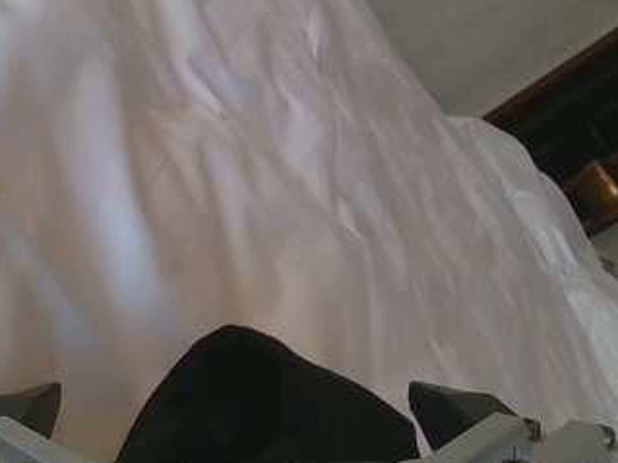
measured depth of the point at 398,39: 377.0 centimeters
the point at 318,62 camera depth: 73.5 centimeters
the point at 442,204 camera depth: 86.9 centimeters
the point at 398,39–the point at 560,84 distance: 80.7 centimeters
